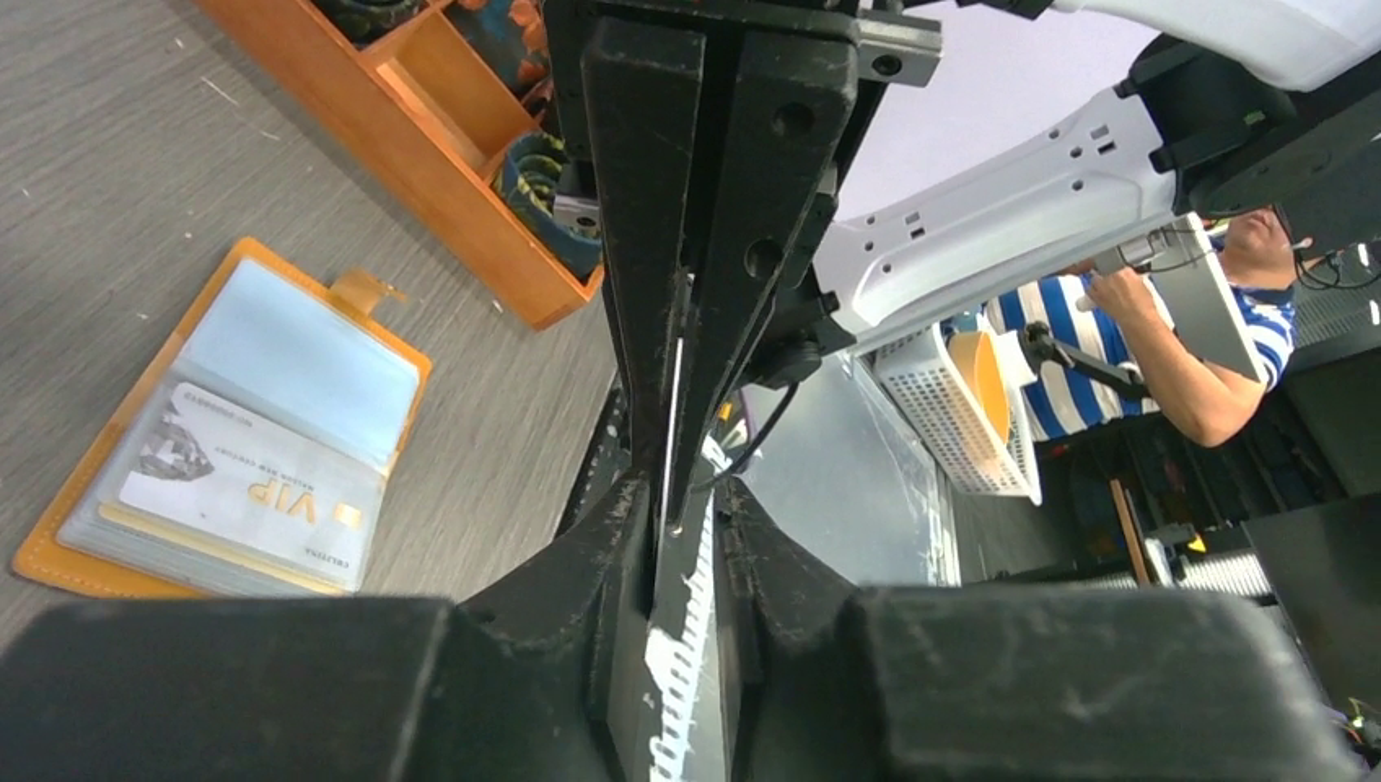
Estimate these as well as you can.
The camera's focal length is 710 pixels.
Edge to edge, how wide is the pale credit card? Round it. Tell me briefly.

roughly 2 in

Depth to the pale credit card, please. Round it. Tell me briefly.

10 in.

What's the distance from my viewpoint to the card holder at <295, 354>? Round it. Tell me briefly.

Estimated at 12 in.

